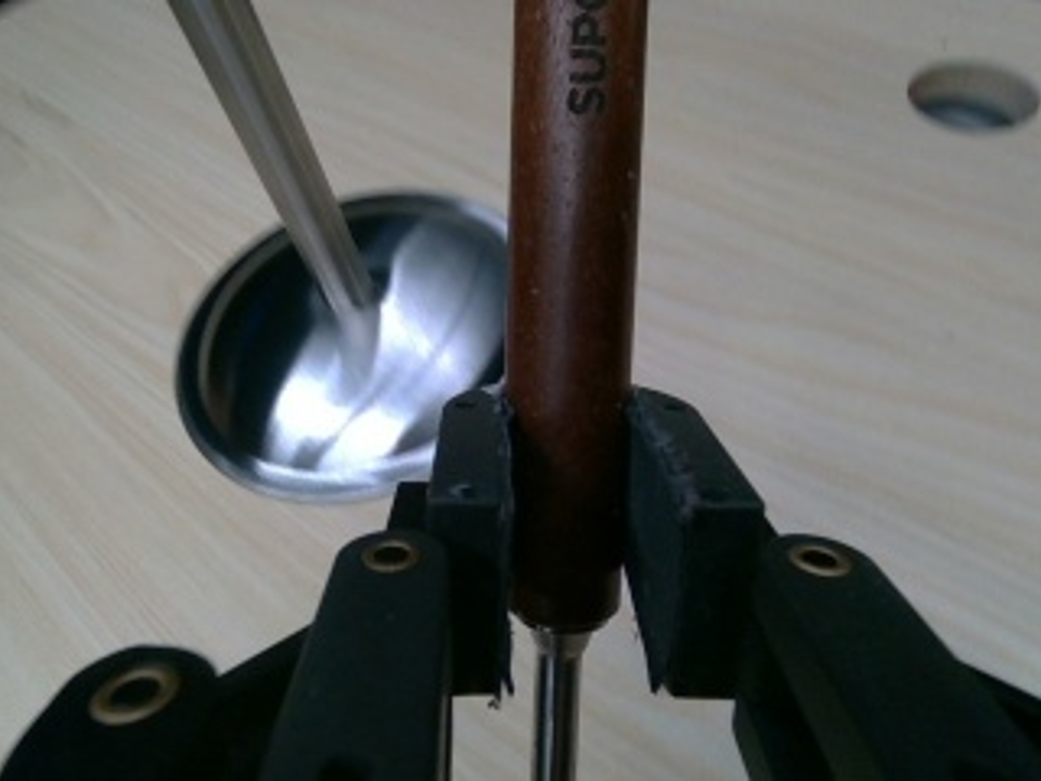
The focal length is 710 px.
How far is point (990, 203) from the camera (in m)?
0.261
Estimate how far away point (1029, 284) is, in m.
0.240
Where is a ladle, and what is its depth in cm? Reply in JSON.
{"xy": [320, 379], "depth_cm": 26.2}
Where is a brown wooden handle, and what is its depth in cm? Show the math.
Position in the image: (577, 37)
Opposite edges: (507, 313), (631, 316)
Apparent size = √((631 − 507)² + (316 − 313)²) = 124 px
True size ≈ 1.5 cm
Distance = focal length × true size / apparent size = 710 × 1.5 / 124 = 8.6 cm
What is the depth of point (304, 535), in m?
0.229
